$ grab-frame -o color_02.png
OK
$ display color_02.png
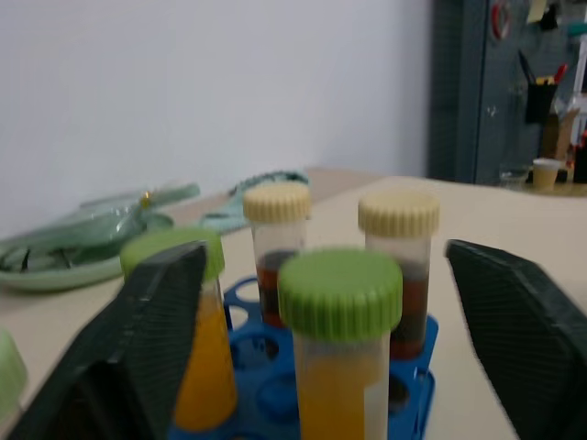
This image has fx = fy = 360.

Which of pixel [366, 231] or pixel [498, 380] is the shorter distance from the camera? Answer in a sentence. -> Pretty sure it's pixel [498, 380].
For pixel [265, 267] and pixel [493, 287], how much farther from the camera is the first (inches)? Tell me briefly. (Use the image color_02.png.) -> By about 4.3 inches.
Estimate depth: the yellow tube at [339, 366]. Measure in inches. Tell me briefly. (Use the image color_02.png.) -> 3.7 inches from the camera.
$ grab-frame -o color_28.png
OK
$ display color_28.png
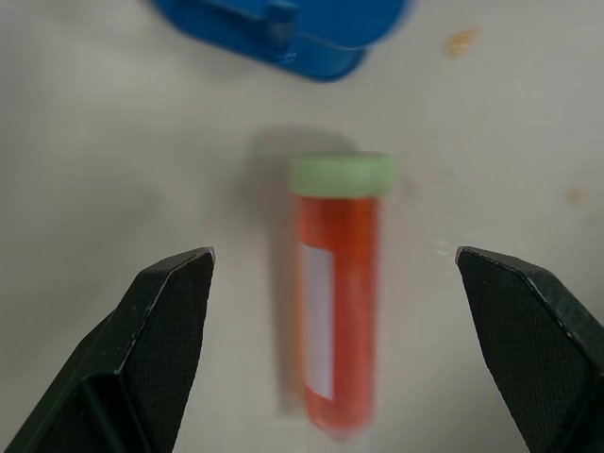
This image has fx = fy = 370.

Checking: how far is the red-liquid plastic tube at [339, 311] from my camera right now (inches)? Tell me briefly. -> 5.0 inches or so.
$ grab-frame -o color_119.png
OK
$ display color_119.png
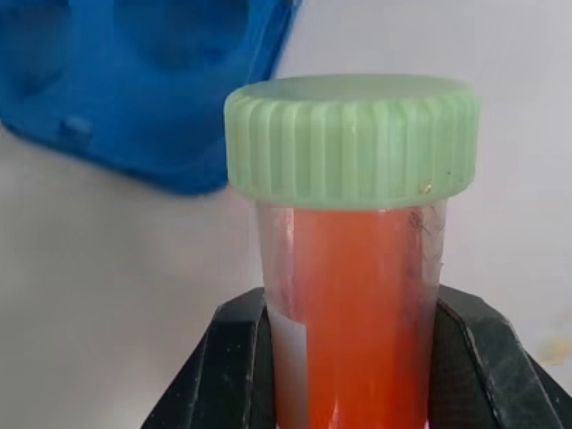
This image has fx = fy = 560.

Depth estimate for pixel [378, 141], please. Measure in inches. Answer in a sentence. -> It's 2.5 inches away.
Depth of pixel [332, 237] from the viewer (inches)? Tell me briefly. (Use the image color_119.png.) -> Somewhere near 2.7 inches.
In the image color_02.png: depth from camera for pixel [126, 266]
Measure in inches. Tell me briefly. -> Maybe 4.6 inches.
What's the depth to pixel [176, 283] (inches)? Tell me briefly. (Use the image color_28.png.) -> 3.1 inches or so.
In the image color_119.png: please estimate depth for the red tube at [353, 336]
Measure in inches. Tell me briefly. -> Around 2.8 inches.
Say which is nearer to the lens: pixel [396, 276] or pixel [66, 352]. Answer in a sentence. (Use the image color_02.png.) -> That would be pixel [66, 352].
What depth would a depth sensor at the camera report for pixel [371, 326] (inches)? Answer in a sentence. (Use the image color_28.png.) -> That's 5.2 inches.
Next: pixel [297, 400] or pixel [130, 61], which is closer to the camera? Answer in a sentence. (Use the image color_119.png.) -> Pixel [297, 400] is closer.
